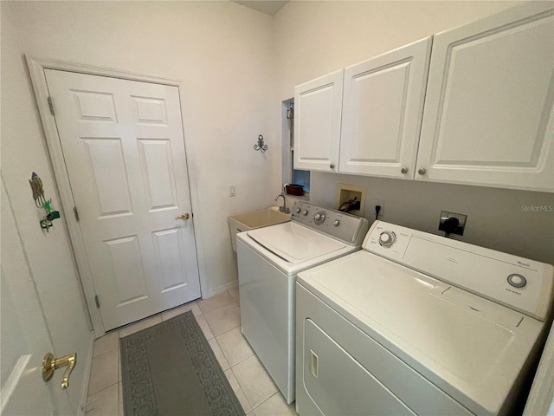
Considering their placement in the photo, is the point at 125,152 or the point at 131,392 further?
the point at 125,152

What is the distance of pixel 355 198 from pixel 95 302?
2.31 m

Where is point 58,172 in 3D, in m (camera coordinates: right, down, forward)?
(-1.53, -0.25, 1.53)

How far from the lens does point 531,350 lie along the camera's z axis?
26.4 inches

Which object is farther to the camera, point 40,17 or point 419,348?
point 40,17

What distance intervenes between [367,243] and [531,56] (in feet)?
3.24

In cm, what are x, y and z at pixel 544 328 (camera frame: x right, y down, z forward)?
(92, 42, 75)

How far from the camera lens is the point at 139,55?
5.48ft

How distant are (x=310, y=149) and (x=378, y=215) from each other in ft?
2.24

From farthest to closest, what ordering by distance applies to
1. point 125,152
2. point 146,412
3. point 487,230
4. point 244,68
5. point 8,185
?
1. point 244,68
2. point 125,152
3. point 146,412
4. point 487,230
5. point 8,185

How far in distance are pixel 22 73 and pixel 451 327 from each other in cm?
253

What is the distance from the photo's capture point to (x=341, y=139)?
1327mm

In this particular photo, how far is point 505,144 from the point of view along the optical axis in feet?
2.56

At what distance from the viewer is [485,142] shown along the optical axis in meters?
0.82

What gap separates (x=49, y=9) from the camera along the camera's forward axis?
1.37 meters

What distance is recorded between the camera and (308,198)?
2.22m

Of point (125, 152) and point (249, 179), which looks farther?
point (249, 179)

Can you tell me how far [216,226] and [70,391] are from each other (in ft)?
4.75

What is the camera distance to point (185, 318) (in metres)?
2.08

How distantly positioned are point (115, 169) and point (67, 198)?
36 cm

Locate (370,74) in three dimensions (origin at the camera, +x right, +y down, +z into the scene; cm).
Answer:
(49, -70, 113)

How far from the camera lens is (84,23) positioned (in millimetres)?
1471

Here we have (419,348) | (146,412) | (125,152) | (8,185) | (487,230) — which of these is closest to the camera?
(419,348)
